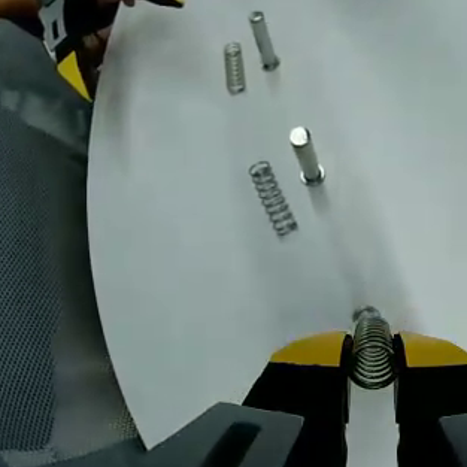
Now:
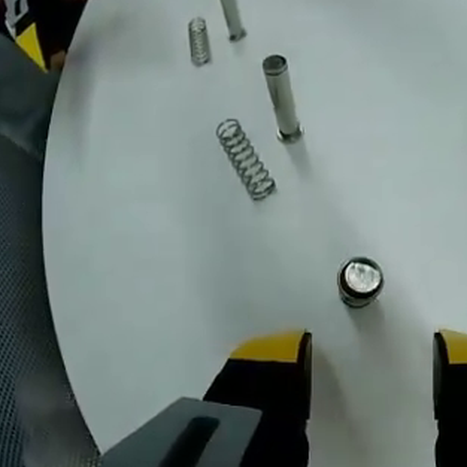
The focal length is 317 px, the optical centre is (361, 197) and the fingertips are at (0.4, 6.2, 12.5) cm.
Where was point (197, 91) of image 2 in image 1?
[232, 120]
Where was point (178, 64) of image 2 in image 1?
[213, 87]
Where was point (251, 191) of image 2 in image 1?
[275, 225]
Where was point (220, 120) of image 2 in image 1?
[252, 161]
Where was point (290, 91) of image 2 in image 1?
[313, 153]
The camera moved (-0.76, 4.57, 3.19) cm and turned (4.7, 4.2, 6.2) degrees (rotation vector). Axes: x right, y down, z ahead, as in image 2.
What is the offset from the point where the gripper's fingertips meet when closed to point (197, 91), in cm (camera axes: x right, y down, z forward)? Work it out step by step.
In image 1: (232, 120)
Lens distortion: too large to triangulate
Depth ≈ 19.6 cm
Right of the camera ≈ -11.7 cm
Down from the camera ≈ -7.6 cm
Offset = (right, down, depth) - fingertips = (-11.7, -7.6, 19.6) - (0.4, 6.2, 12.5) = (-12.1, -13.8, 7.1) cm
Between the fingers? no
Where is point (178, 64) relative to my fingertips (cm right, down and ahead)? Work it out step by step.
In image 1: (213, 87)
Lens distortion: too large to triangulate
Depth ≈ 20.7 cm
Right of the camera ≈ -14.7 cm
Down from the camera ≈ -10.6 cm
Offset = (right, down, depth) - fingertips = (-14.7, -10.6, 20.7) - (0.4, 6.2, 12.5) = (-15.1, -16.8, 8.2) cm
Between the fingers? no
